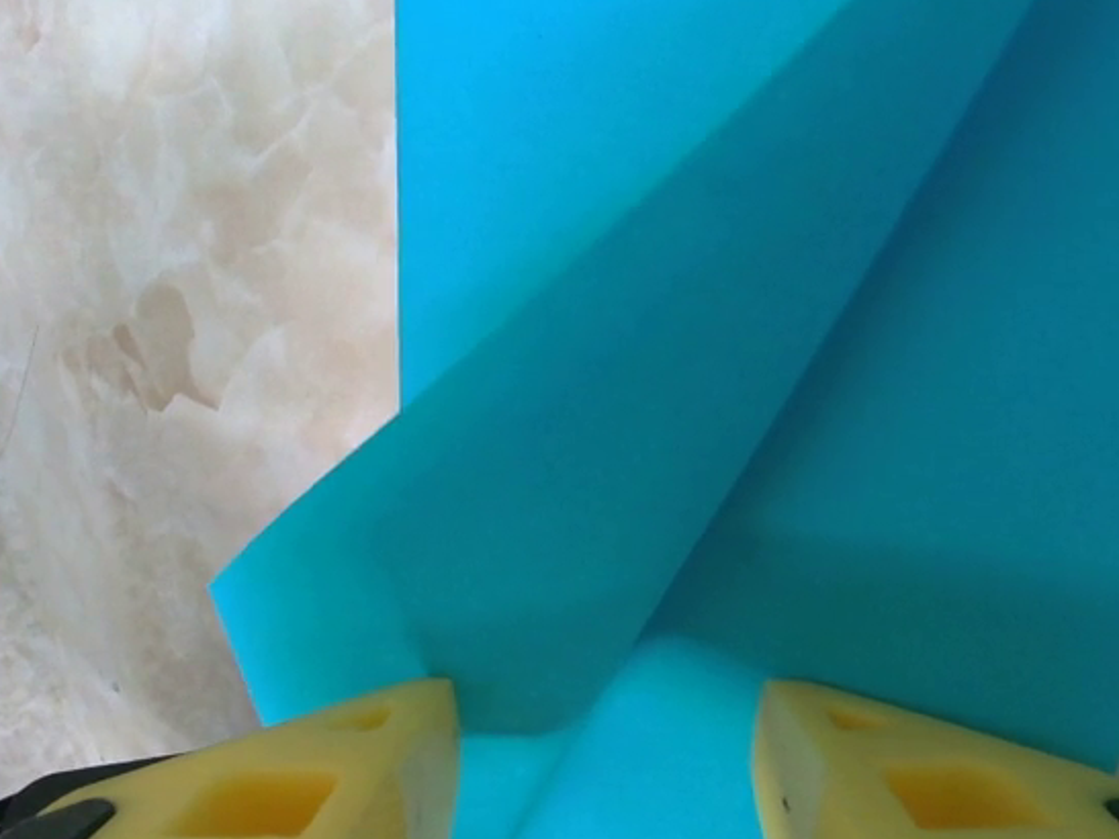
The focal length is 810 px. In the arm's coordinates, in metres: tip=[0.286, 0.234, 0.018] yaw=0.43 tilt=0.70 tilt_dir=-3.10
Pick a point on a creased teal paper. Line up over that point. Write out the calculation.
Creased teal paper: at (496, 547)
Where the gripper would land: (668, 674)
Error right in the image ≈ -0.009 m
Error up in the image ≈ 0.022 m
Image right, in the arm's axes = (cos(yaw), sin(yaw)) = (cos(0.43), sin(0.43)) = (0.909, 0.417)
Image up, in the arm's axes = (-sin(yaw), cos(yaw)) = (-0.417, 0.909)
Move = error right × image right + error up × image up = -0.009 × (0.909, 0.417) + 0.022 × (-0.417, 0.909) = (-0.017, 0.016) m
Goal = tip + move = (0.286, 0.234) + (-0.017, 0.016) = (0.269, 0.250) m
Length of the move = √((-0.017)² + 0.016²) = 0.023 m
Lined up before moving (within 0.02 m)? 0.023 ≥ 0.02, so no
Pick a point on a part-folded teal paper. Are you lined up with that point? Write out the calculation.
Part-folded teal paper: at (678, 117)
Where the gripper would land: (668, 674)
Error right in the image ≈ 0.004 m
Error up in the image ≈ 0.066 m
Image right, in the arm's axes = (cos(yaw), sin(yaw)) = (cos(0.43), sin(0.43)) = (0.909, 0.417)
Image up, in the arm's axes = (-sin(yaw), cos(yaw)) = (-0.417, 0.909)
Move = error right × image right + error up × image up = 0.004 × (0.909, 0.417) + 0.066 × (-0.417, 0.909) = (-0.024, 0.062) m
Goal = tip + move = (0.286, 0.234) + (-0.024, 0.062) = (0.262, 0.296) m
Length of the move = √((-0.024)² + 0.062²) = 0.066 m
Lined up (within 0.02 m)? 0.066 ≥ 0.02, so no
